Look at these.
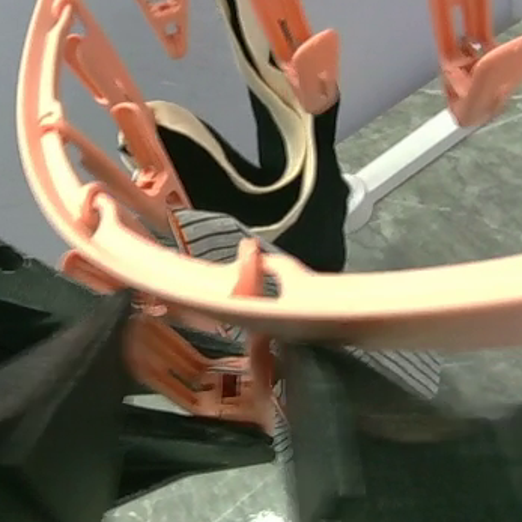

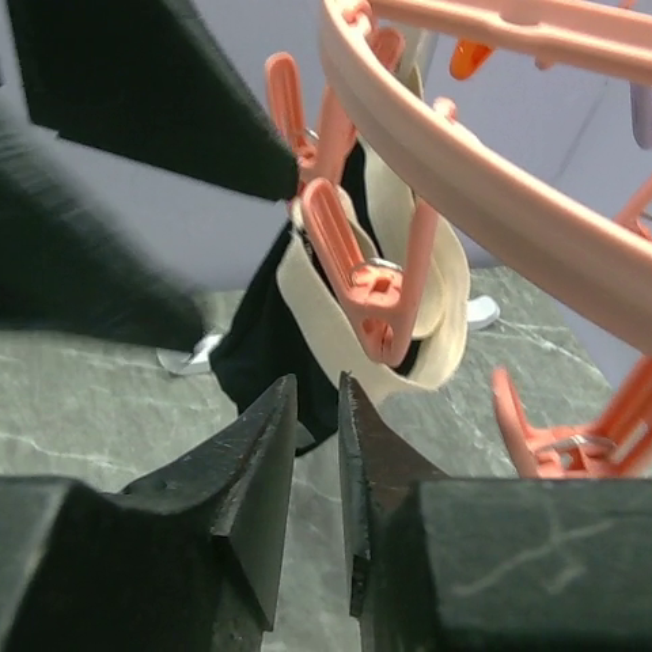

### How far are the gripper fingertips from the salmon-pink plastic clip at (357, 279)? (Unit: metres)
0.033

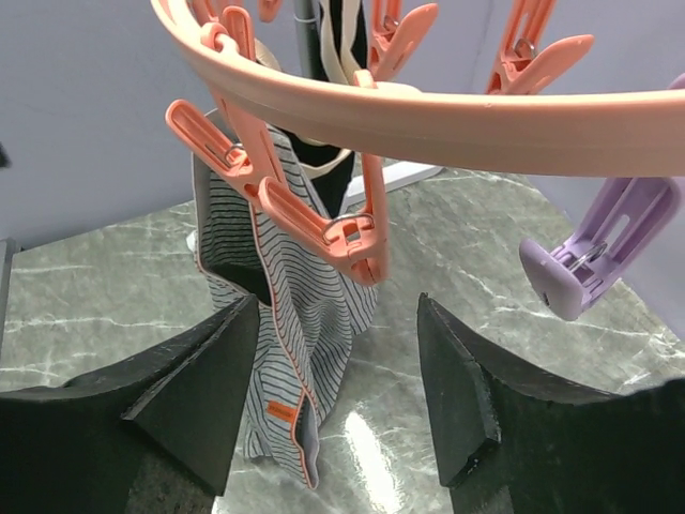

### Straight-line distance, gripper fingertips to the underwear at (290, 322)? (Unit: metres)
0.142

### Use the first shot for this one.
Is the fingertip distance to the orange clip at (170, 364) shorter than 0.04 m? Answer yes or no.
yes

